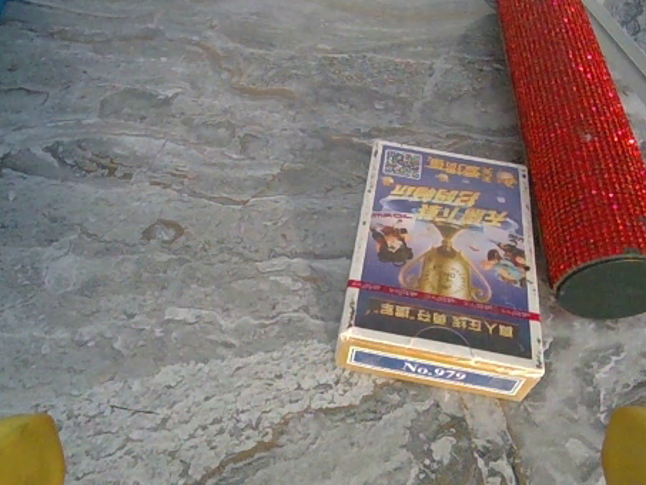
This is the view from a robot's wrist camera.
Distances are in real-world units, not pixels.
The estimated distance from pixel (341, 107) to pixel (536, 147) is 9.0 centimeters.
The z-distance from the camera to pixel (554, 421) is 16.9 centimeters.
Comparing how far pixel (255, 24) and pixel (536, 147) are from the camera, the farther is pixel (255, 24).
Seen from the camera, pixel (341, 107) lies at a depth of 25.6 centimeters.
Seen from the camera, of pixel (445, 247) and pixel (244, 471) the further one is pixel (445, 247).
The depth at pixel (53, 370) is 16.9 centimeters.
